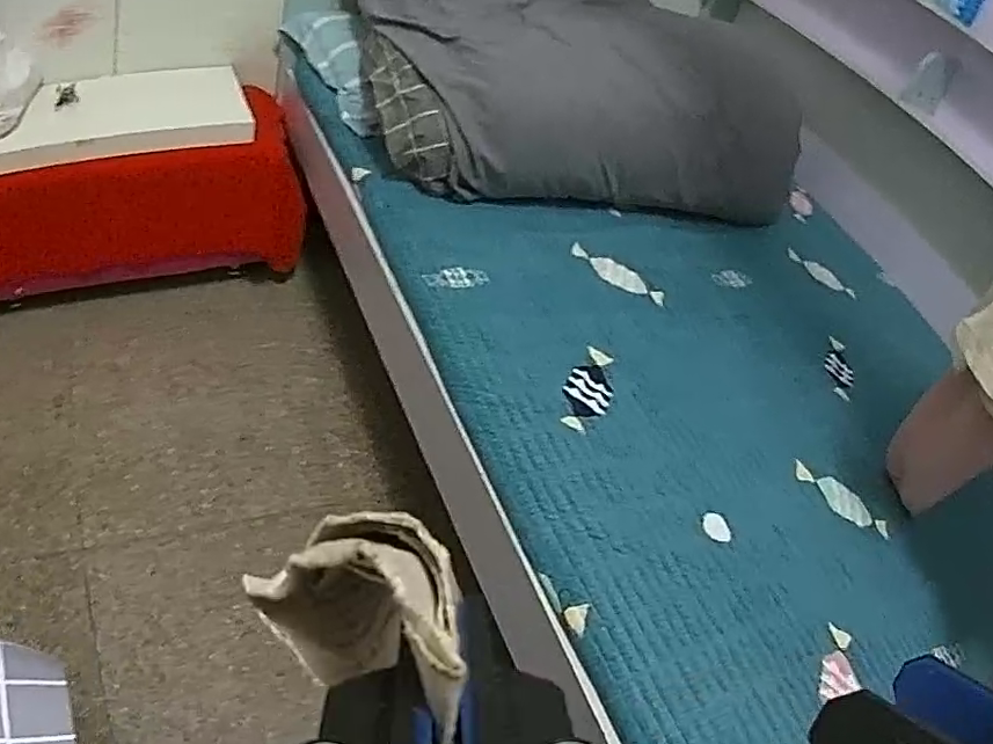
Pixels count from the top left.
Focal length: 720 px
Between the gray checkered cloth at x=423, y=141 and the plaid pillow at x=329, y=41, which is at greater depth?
the plaid pillow
